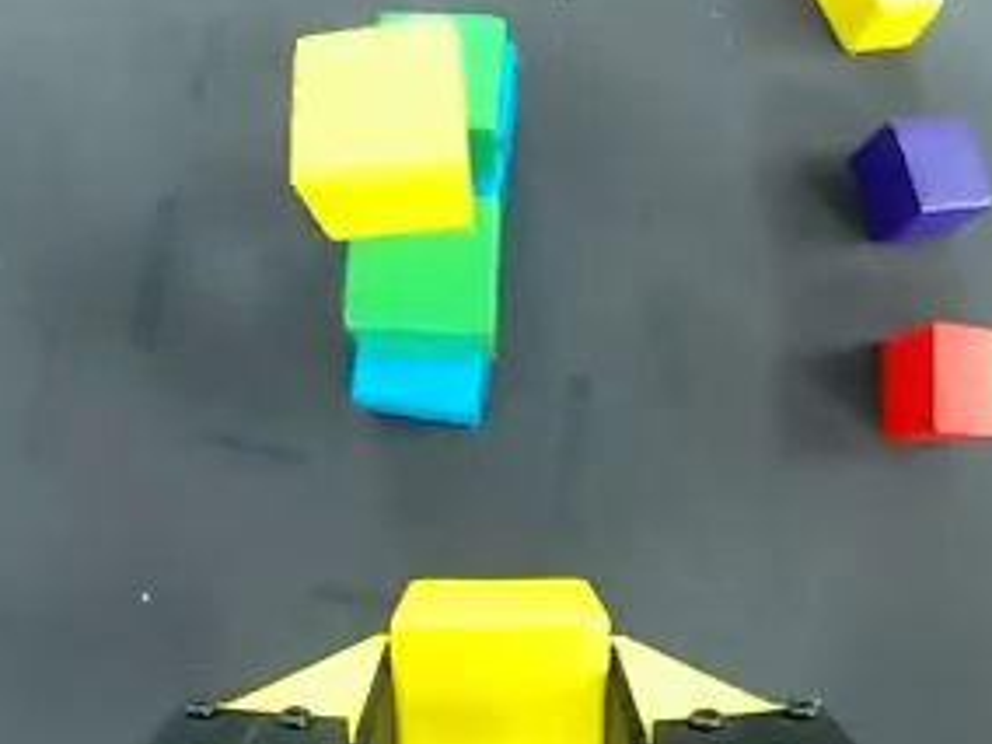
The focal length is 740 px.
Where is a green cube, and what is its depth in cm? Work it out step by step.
Location: (413, 284)
Opposite edges: (348, 271), (498, 278)
Apparent span = sqrt((498 - 348)^2 + (278 - 271)^2) = 150 px
Real span: about 3.1 cm
Depth = focal length * real span / apparent span = 740 * 3.1 / 150 = 15.3 cm
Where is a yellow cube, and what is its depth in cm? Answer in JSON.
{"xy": [878, 1], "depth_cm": 19.0}
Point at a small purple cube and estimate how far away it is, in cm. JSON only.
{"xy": [920, 176], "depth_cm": 18.0}
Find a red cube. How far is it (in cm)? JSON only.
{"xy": [948, 372], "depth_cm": 17.1}
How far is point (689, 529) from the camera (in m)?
0.196
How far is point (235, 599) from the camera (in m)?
0.193
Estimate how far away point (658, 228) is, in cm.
20.9
